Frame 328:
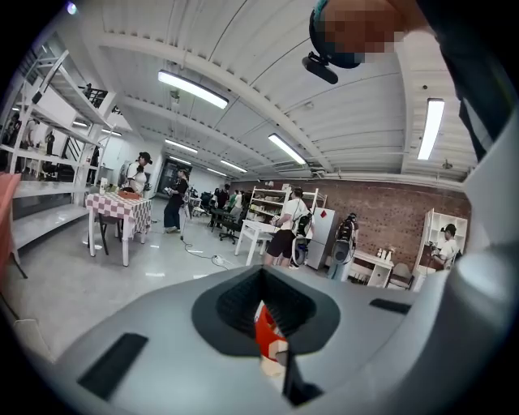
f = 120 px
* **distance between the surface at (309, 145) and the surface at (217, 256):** 2.95 m
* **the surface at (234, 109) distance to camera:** 2.04 m
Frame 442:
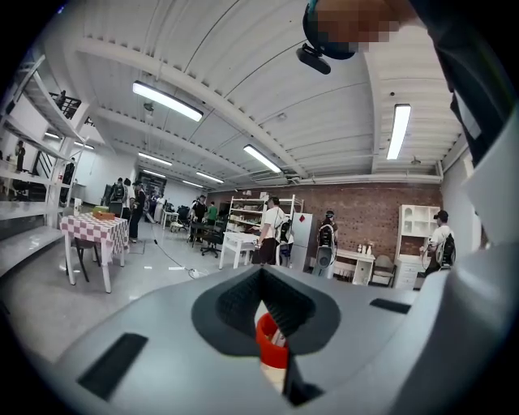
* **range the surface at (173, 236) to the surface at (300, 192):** 4.47 m
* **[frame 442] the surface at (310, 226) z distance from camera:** 2.80 m
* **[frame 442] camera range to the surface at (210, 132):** 2.39 m
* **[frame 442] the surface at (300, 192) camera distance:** 3.79 m
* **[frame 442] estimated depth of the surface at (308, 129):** 1.88 m
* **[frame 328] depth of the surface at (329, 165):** 3.07 m
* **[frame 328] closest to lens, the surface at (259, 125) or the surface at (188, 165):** the surface at (259, 125)
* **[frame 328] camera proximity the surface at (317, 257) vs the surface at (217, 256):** the surface at (217, 256)
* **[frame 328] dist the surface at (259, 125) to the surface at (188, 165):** 4.29 m
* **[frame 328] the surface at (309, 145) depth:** 2.41 m
